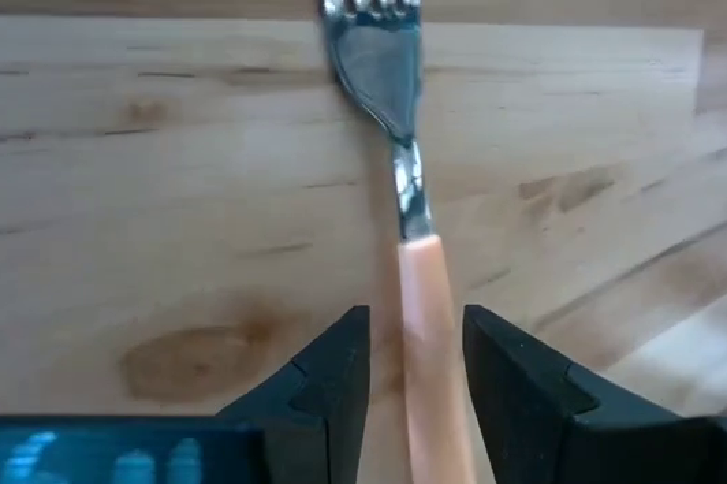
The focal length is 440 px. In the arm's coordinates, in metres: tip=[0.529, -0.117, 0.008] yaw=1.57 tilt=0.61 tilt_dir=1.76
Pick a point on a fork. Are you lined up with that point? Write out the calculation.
Fork: pixel (412, 296)
Where the gripper would land, going straight down: (408, 319)
Gap right in the picture ~ 0.002 m
Gap up in the picture ~ 0.006 m
Picture right, in the arm's axes = (cos(yaw), sin(yaw)) = (cos(1.57), sin(1.57)) = (0.001, 1.000)
Picture up, in the arm's axes = (-sin(yaw), cos(yaw)) = (-1.000, 0.001)
Move = gap right * picture right + gap up * picture up = 0.002 * (0.001, 1.000) + 0.006 * (-1.000, 0.001) = (-0.006, 0.002) m
New position = tip + move = (0.529, -0.117) + (-0.006, 0.002) = (0.523, -0.115) m
Length of the move = sqrt((-0.006)**2 + 0.002**2) = 0.006 m
Lined up (within 0.02 m)? 0.006 < 0.02, so yes
